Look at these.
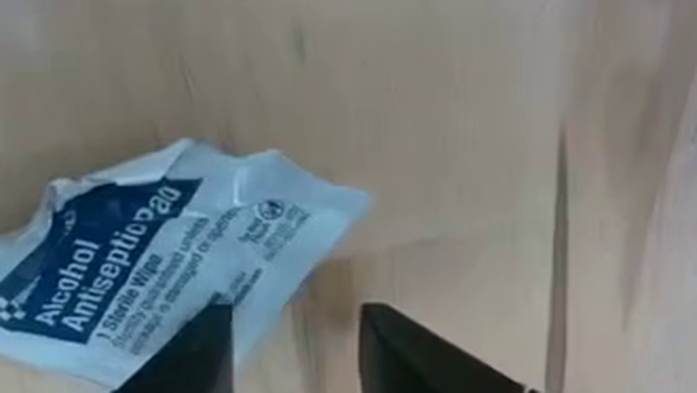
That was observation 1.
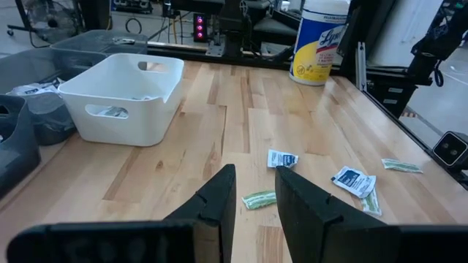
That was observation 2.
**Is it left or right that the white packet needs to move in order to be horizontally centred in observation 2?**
left

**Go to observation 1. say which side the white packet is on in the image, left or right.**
left

